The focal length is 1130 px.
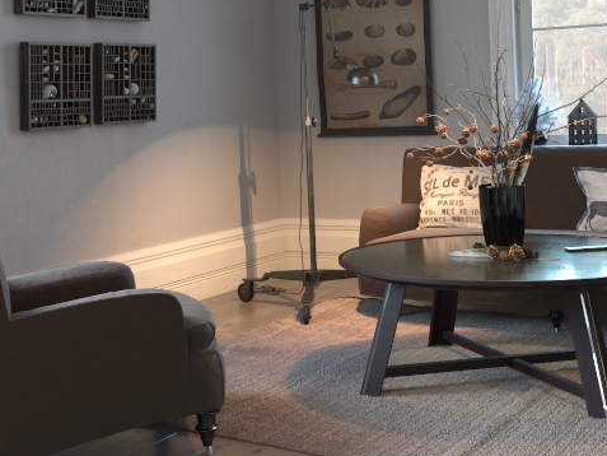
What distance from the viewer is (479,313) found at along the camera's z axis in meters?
5.81

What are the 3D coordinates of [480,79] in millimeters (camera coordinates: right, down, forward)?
(1025, -866, 6632)

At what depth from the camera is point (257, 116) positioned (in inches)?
278

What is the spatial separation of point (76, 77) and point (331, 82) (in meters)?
2.08

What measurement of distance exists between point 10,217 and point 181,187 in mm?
1396

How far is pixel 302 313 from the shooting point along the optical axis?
5754 mm

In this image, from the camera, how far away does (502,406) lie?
13.5 feet

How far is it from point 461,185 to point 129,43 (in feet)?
6.10

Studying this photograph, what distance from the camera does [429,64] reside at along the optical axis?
673 cm

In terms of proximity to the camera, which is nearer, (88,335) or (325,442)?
(88,335)

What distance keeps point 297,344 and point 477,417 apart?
1.24 meters

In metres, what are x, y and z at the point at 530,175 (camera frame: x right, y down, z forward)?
(1.16, -0.28, 5.92)

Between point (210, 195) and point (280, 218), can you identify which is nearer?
point (210, 195)

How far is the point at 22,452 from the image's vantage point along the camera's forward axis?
339cm

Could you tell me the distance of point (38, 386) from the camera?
338 centimetres

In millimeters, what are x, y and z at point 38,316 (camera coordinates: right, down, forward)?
(-794, 266, 3371)

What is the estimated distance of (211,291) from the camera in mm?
6567

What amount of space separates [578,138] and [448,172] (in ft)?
2.66

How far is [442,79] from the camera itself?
22.1ft

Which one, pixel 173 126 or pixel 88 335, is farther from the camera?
pixel 173 126

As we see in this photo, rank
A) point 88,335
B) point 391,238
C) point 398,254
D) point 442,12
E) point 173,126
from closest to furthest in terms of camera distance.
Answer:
point 88,335 < point 398,254 < point 391,238 < point 173,126 < point 442,12

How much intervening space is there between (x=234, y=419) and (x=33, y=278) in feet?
2.86

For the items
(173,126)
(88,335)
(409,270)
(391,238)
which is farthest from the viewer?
(173,126)
